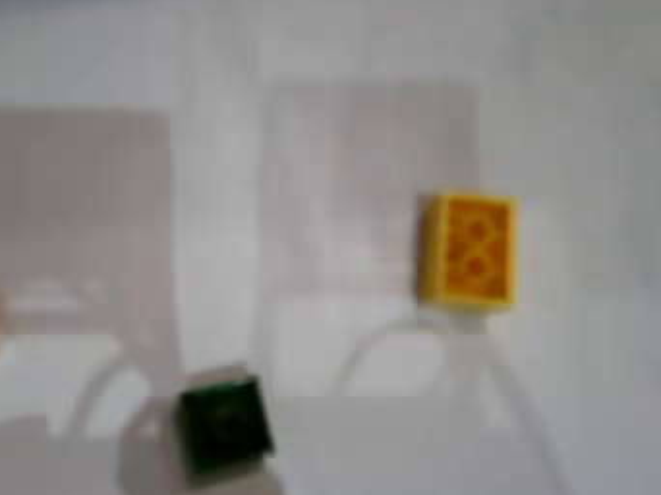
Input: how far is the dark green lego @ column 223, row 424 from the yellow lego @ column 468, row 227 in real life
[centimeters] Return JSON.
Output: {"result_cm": 7.4}
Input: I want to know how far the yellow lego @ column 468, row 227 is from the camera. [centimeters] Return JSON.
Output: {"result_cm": 16.1}
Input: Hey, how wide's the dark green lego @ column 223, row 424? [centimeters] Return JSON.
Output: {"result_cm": 1.8}
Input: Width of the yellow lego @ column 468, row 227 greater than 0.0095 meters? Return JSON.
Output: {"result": true}
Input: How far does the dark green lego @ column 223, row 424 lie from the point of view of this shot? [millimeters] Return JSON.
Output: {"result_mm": 146}
